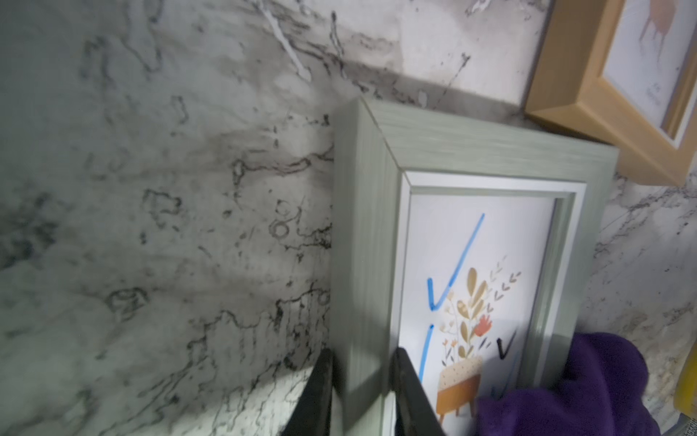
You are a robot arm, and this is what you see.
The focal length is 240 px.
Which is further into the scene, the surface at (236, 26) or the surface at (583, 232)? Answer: surface at (583, 232)
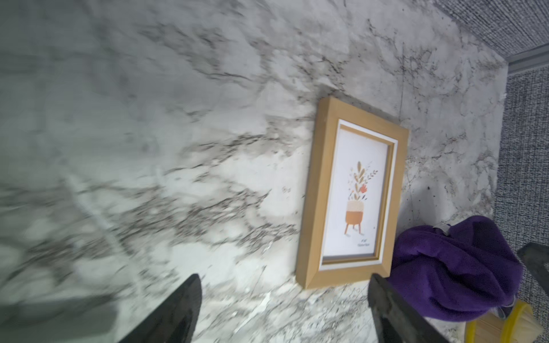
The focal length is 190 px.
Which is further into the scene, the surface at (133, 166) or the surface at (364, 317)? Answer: surface at (133, 166)
